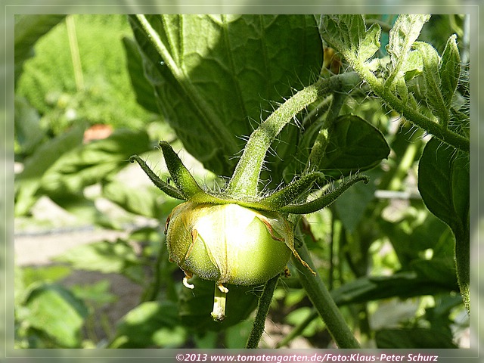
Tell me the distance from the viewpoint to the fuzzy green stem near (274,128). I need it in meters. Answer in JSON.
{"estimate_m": 0.134}
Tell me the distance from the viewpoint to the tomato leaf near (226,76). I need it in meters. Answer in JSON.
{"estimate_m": 0.170}
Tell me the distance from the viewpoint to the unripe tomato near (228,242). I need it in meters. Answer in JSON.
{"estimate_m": 0.126}
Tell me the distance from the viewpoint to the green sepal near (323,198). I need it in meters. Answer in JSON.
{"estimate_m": 0.125}
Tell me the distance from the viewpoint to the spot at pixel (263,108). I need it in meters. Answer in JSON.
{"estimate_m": 0.171}
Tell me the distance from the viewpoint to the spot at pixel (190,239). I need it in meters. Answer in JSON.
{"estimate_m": 0.128}
